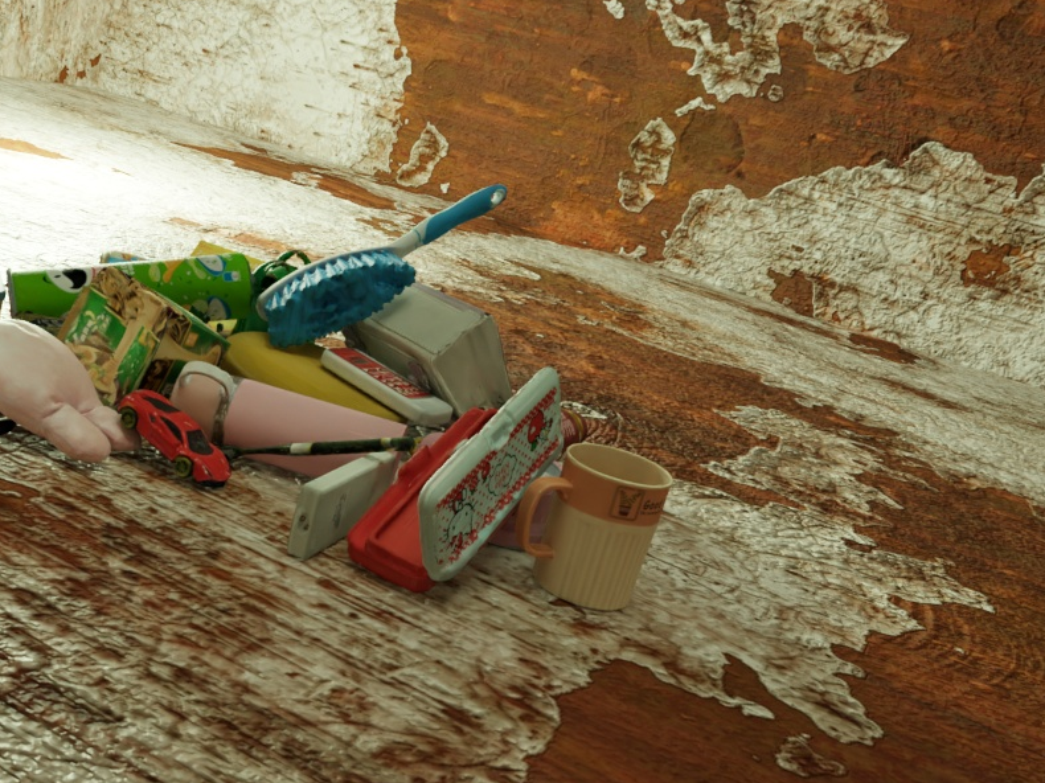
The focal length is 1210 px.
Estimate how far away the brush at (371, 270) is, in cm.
123.6
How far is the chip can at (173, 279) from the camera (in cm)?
120.0
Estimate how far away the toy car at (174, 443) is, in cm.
96.8
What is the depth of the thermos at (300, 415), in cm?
102.1
